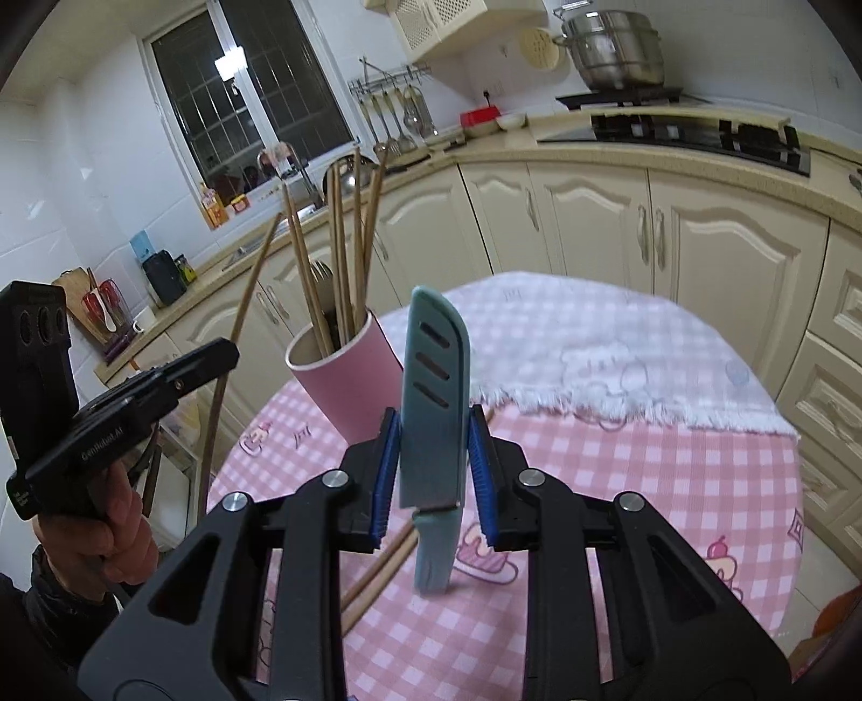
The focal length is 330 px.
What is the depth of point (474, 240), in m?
1.36
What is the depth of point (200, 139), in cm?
118.0
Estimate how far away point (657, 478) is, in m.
0.17
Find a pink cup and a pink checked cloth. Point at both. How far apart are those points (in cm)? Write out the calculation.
Pink cup: at (354, 383), depth ≈ 23.9 cm
Pink checked cloth: at (699, 488), depth ≈ 14.9 cm
Difference in the image plane ≈ 24.3 cm
Depth difference = 23.9 − 14.9 = 9.0 cm
Total distance = √(difference in the image plane² + depth difference²) = √(24.3² + 9.0²) = 25.9 cm
